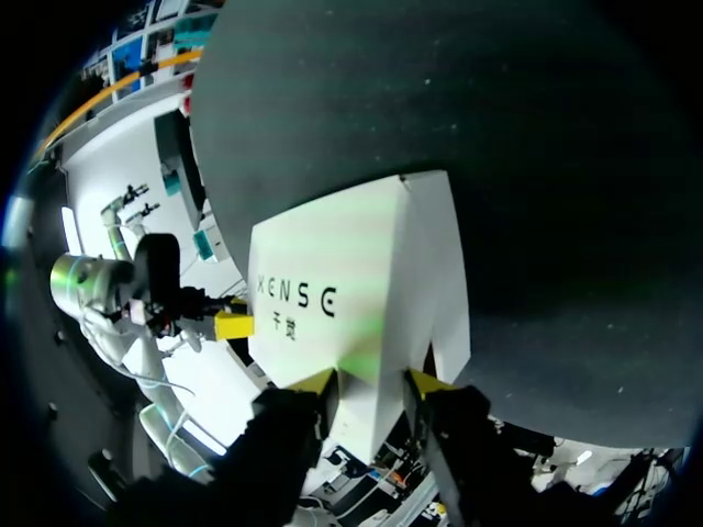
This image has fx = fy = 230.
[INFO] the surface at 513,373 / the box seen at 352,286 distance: 14.2 cm
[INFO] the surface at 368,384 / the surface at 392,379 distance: 1.1 cm
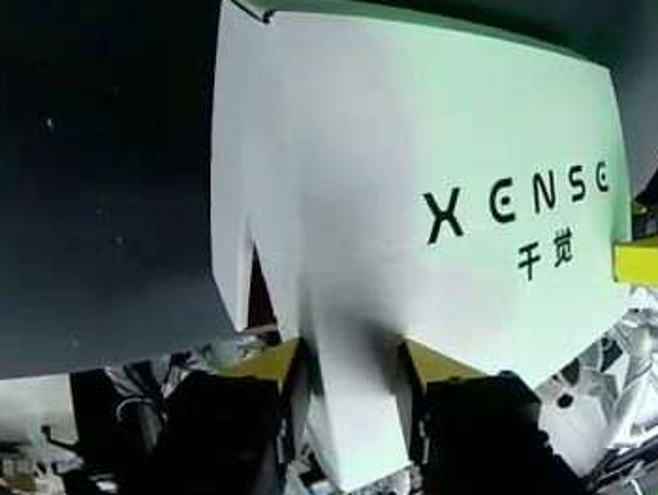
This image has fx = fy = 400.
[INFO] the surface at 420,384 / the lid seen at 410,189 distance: 5.2 cm
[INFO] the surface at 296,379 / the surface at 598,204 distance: 15.8 cm
